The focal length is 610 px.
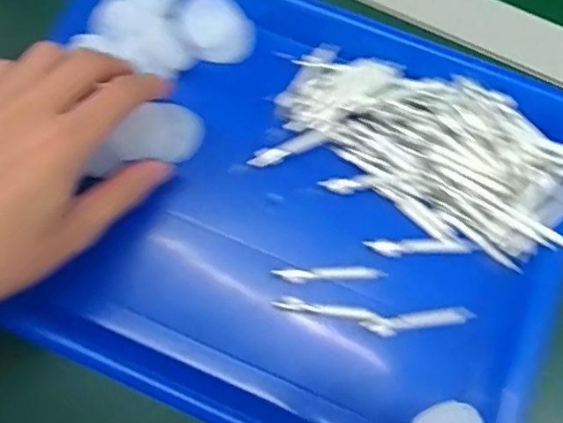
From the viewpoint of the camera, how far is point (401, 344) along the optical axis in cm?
33.1

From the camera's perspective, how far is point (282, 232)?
0.356 m

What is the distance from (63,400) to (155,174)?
0.525ft

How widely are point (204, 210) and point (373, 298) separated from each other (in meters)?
0.111

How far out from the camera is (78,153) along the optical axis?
297 millimetres

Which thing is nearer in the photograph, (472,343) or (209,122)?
(472,343)

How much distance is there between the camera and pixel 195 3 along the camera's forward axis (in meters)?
0.388

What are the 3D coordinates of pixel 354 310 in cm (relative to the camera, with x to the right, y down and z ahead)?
(4.1, 5.6, 34.0)

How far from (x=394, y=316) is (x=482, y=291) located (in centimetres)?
5.1

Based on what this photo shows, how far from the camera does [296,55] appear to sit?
385mm

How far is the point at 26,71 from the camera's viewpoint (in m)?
0.312

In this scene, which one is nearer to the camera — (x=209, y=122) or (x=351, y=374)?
(x=351, y=374)

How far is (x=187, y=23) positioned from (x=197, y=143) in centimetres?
8.1

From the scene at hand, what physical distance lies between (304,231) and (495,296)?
113 millimetres

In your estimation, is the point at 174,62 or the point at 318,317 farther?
the point at 174,62

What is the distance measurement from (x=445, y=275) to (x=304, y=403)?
0.344 feet

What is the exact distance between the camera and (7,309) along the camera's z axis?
1.094 ft

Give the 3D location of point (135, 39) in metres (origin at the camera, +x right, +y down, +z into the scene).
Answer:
(-0.091, -0.108, 0.382)

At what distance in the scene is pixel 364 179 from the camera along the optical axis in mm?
350

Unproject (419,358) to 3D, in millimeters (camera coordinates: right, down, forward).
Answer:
(75, 80, 326)

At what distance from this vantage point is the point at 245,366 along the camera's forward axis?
34.0 cm
